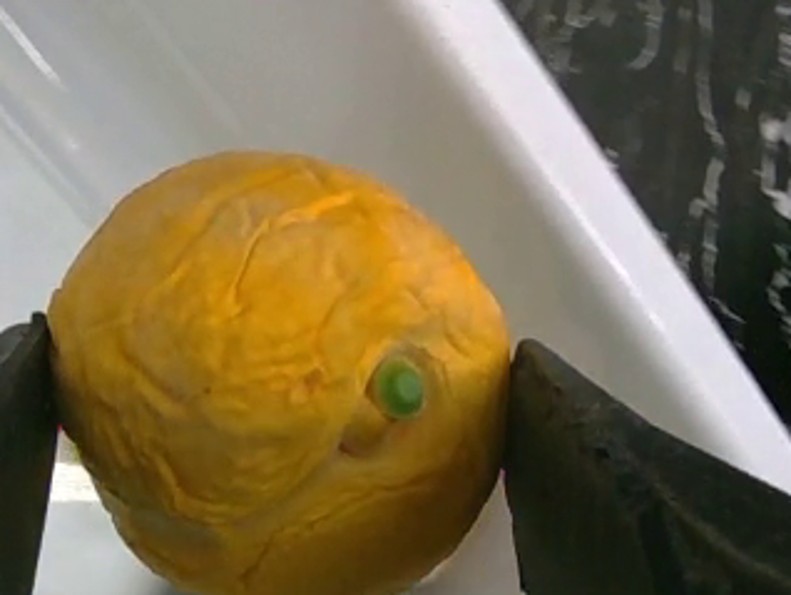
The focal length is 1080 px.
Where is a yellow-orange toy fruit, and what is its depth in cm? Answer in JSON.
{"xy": [277, 327], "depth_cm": 11.8}
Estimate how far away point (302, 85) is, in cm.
22.6
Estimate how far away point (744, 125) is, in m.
0.405
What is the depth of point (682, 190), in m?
0.395
